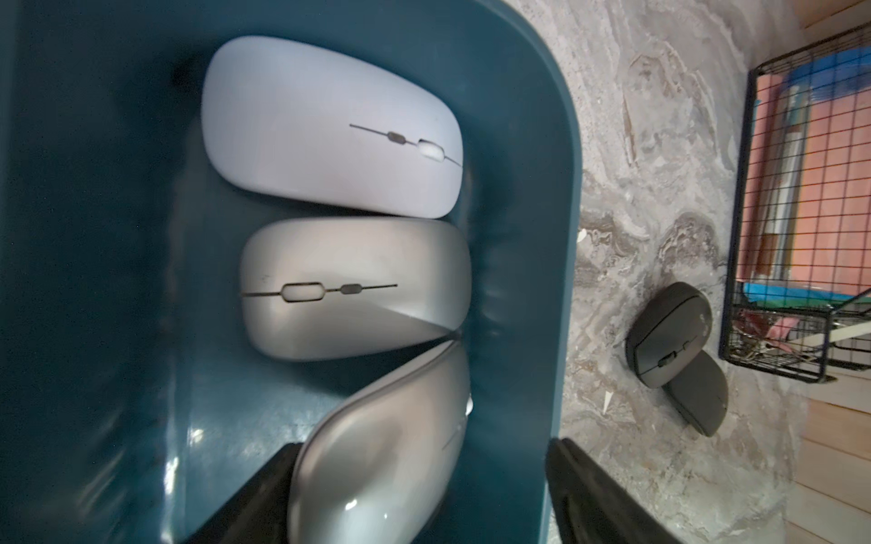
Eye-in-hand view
A curtain drawn sideways across the camera's view hides the grey mouse near 669,333 sooner than the silver mouse near 355,286. Was it drawn from the right or left?
=> right
Would the claim 'the silver mouse near 355,286 sits to the left of the grey mouse near 669,333 from the camera's view' be accurate?
=> yes
Were both items moved onto the same ray from the camera without changing their distances, which would be the occluded one, the grey mouse near 669,333 or the white mouse near 319,129?
=> the grey mouse
After a pan to centre the dark teal storage box near 149,410 that goes twice as far as needed, on which side of centre does the dark teal storage box near 149,410 end up, left or right?
=> right
